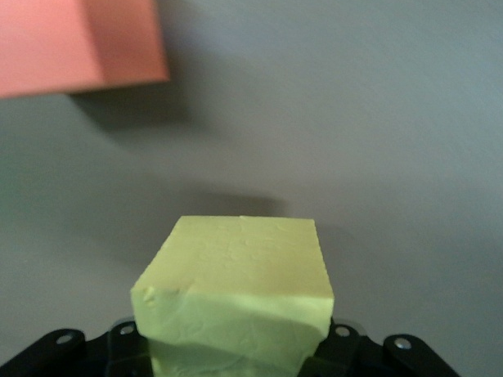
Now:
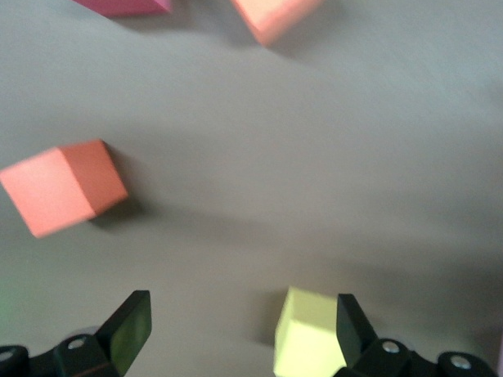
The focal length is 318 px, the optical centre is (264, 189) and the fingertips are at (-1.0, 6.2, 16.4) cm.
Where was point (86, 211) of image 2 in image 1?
[87, 75]
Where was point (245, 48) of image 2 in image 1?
out of view
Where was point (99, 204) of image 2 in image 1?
[115, 73]
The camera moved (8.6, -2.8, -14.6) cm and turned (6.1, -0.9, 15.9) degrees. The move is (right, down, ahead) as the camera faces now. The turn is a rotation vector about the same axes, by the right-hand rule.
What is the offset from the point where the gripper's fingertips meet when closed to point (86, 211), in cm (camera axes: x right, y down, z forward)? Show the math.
Same point in image 1: (87, 75)
Lens distortion: small
With the camera's turn undone = (87, 75) rotated by (-6.1, 0.9, -15.9) degrees = (78, 162)
Disparity in y = 162 − 211 = -49 px
Pixels from centre = 162 − 189 = -27 px
Depth = (focal length × move down − pixels from centre × move ahead) ÷ disparity = (318 × (-2.8) − (-27) × (-14.6)) ÷ (-49) = (-890.4 − 394.2) ÷ (-49) = -1284.6 ÷ (-49) = 26.2 cm
Right of the camera ≈ -14.9 cm
Down from the camera ≈ 1.8 cm
Offset = (right, down, depth) − fingertips = (-14.9, 1.8, 26.2) − (-1.0, 6.2, 16.4) = (-13.9, -4.4, 9.8) cm
Between the fingers? no
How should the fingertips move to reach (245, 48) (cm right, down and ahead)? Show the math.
Same point in image 1: out of view, so can't triangulate
Depth by eye ≈ 27.1 cm
Right of the camera = (x − centre x) × depth ÷ focal length = (245 − 264) × 27.1 ÷ 318 = -1.6 cm
Down from the camera = (y − centre y) × depth ÷ focal length = (48 − 189) × 27.1 ÷ 318 = -12.0 cm
Offset = (right, down, depth) − fingertips = (-1.6, -12.0, 27.1) − (-1.0, 6.2, 16.4) = (-0.6, -18.2, 10.7) cm
Between the fingers? no
